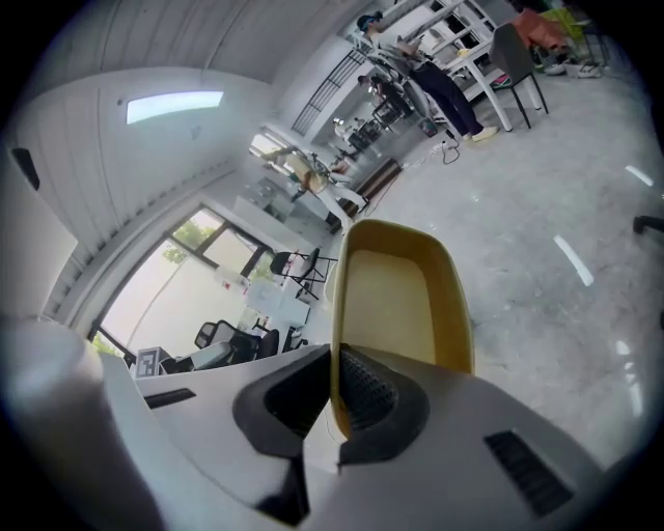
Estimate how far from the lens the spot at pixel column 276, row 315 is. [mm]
about 1839 mm
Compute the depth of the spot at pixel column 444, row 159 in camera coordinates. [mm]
about 1313 mm
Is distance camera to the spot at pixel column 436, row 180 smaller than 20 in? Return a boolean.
false
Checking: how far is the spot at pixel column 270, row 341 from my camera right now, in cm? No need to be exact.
about 140 cm
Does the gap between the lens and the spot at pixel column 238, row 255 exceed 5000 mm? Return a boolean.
false
